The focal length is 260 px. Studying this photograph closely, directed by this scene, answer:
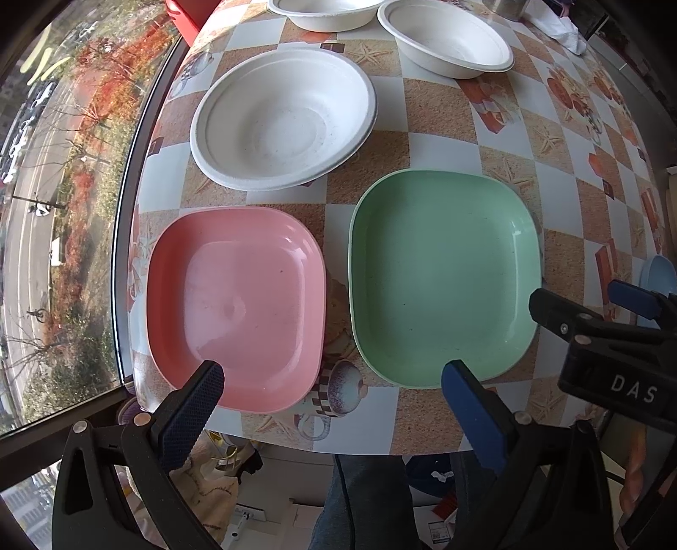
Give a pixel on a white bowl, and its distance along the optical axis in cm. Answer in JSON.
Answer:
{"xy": [283, 118], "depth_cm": 15.6}

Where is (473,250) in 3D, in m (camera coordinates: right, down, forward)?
(0.090, -0.024, 0.149)

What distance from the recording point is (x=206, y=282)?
178mm

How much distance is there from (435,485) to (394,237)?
989mm

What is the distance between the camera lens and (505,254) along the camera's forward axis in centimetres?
14.8

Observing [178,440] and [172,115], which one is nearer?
[178,440]

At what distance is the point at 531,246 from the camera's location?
0.141 metres

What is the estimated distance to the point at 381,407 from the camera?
16.4 cm

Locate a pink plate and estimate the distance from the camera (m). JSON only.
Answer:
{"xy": [237, 305], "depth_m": 0.174}

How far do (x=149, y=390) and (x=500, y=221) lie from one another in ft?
1.037

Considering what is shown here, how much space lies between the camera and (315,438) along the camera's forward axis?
172 mm

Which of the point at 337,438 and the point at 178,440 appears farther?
the point at 337,438

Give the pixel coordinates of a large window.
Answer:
[63, 211]

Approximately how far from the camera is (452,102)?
14.5 centimetres

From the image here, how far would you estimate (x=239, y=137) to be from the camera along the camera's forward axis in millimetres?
152

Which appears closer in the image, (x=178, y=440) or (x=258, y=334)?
(x=178, y=440)

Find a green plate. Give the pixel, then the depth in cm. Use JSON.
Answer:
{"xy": [444, 275], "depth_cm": 15.2}

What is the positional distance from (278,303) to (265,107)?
14.3 centimetres

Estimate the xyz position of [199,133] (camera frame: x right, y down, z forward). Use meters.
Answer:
(-0.088, -0.102, 0.134)

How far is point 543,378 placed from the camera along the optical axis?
142mm

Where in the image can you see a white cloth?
(558, 25)

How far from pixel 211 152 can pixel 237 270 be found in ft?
0.281
